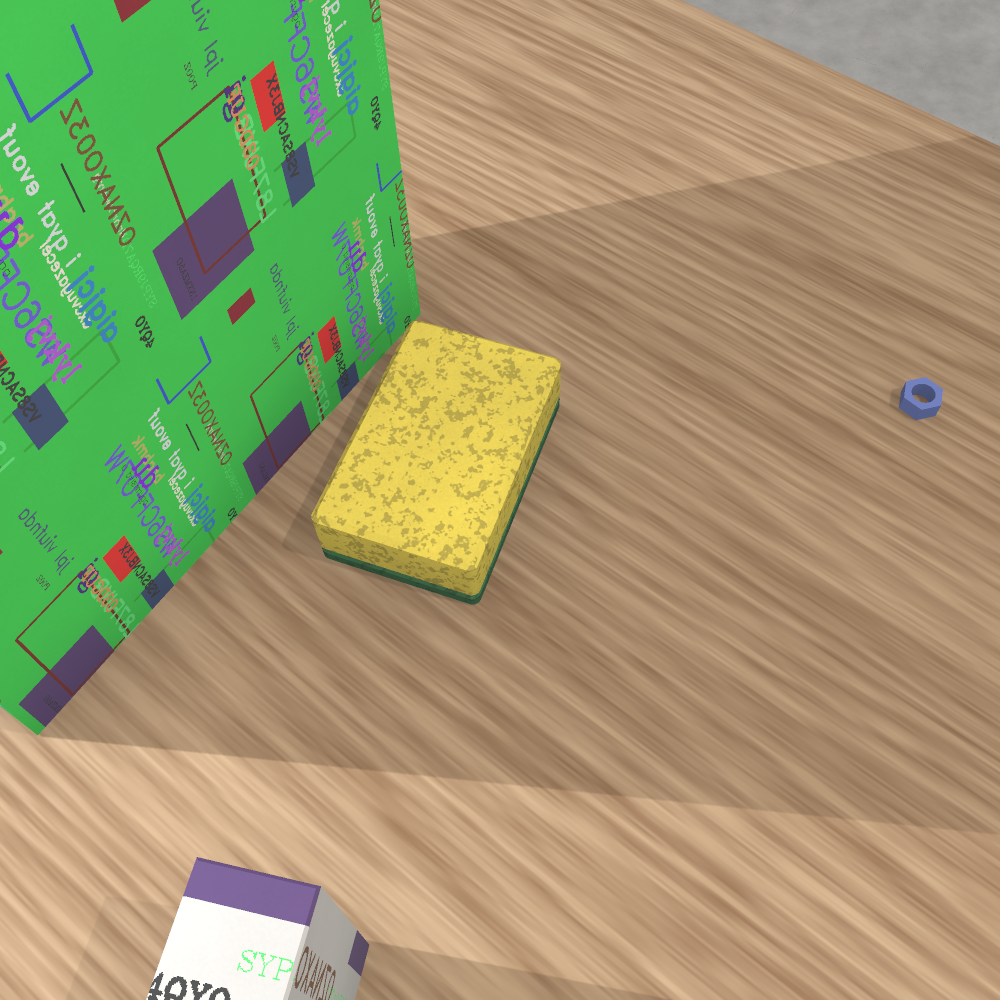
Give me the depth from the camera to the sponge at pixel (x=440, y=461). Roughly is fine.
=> 35 centimeters
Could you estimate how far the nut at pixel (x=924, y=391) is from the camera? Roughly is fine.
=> 39 centimeters
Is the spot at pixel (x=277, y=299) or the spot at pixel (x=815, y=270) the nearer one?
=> the spot at pixel (x=277, y=299)
